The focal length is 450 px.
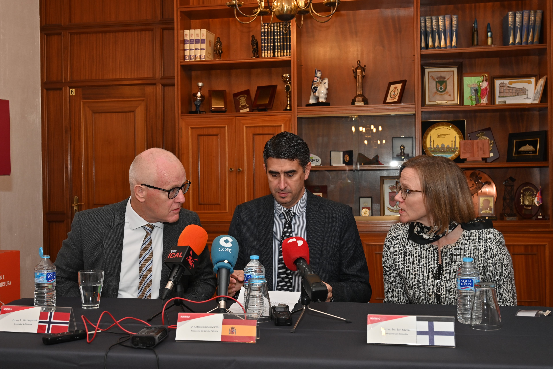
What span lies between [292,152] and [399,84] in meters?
2.13

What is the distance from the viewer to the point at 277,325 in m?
1.37

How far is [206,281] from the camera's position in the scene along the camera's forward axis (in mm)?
2057

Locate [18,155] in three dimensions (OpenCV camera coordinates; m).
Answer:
(-2.49, -0.28, 4.39)

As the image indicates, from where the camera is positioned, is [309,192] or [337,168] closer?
[309,192]

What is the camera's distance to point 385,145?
3.96 metres

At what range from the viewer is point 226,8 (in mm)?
4016

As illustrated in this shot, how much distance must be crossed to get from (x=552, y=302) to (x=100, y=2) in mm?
4936

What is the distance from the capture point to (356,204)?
13.1ft

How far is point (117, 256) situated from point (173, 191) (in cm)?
39

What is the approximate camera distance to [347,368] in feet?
3.59

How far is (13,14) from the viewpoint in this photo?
429cm

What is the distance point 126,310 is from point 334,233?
3.55ft

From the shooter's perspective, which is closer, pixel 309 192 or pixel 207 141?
pixel 309 192

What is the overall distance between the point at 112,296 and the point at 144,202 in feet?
1.41

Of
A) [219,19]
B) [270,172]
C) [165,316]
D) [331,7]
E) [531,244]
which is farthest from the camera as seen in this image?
[219,19]

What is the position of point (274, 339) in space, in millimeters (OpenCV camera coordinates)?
(-7, 428, 1257)

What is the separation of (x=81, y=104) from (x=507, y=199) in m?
4.17

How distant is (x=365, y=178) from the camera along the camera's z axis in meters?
4.01

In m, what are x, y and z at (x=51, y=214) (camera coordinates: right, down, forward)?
(-2.33, 0.31, 4.71)

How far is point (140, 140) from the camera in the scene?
4590 mm

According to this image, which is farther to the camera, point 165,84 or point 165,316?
point 165,84

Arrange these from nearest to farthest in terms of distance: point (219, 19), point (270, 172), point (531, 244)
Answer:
1. point (270, 172)
2. point (531, 244)
3. point (219, 19)
